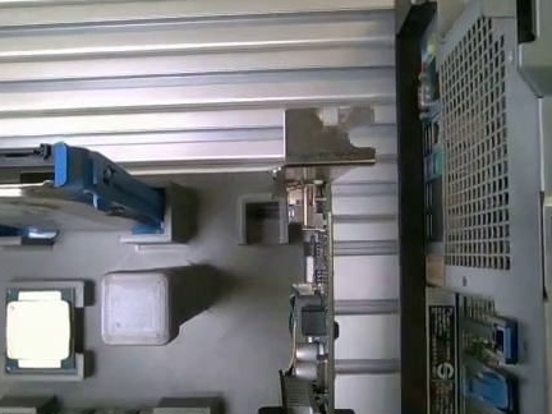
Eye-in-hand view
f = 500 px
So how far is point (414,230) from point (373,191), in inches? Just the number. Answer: 1.6
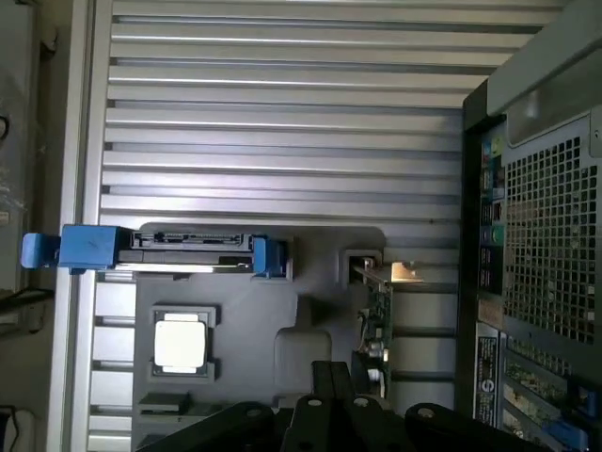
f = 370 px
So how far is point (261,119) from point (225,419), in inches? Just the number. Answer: 11.3
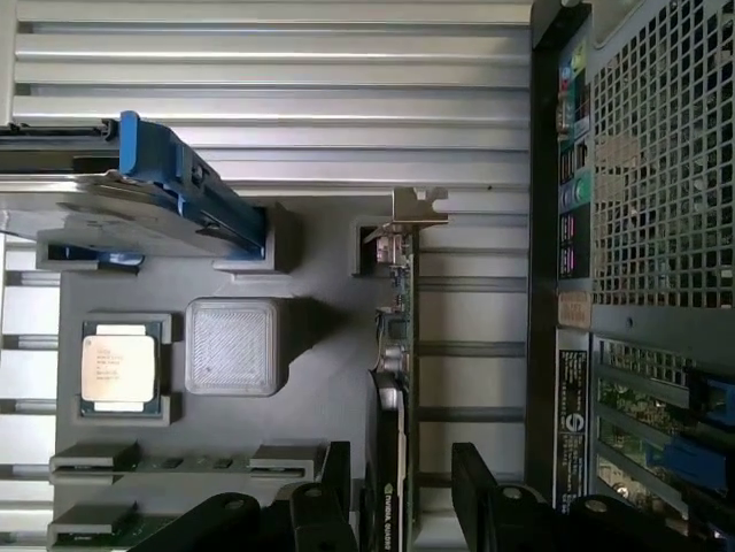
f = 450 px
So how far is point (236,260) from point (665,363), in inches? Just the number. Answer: 7.8
